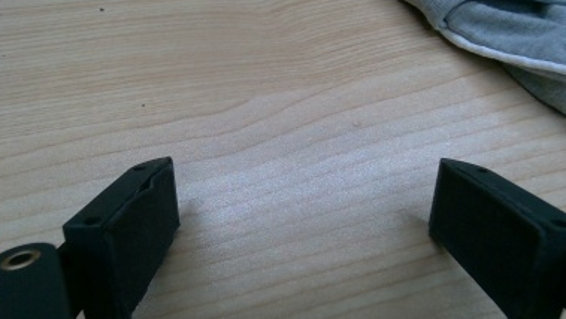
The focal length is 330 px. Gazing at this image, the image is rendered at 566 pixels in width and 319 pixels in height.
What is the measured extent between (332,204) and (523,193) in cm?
5.1

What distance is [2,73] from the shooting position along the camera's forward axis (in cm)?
12.8

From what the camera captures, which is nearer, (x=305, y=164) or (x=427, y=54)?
(x=305, y=164)

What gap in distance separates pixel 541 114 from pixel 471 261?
8.3cm

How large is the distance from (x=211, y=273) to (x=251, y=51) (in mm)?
91

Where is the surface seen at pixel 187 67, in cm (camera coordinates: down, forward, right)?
(-3.8, 13.2, -4.0)

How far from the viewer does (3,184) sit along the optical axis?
4.17 inches

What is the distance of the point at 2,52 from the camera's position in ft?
0.439

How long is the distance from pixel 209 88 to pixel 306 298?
0.276 ft

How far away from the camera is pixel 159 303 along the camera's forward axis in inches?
3.56

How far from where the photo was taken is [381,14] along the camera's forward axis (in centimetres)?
14.9

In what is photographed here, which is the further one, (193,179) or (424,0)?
(424,0)

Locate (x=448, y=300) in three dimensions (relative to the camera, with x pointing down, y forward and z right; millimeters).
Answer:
(40, 93, 47)

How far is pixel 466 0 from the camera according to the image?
131 mm

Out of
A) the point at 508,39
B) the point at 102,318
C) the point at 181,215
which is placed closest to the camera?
the point at 102,318

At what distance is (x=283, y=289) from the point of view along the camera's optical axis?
93 mm

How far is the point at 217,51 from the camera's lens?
13.7 cm

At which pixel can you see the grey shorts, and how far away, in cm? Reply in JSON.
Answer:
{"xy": [511, 24], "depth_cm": 12.8}
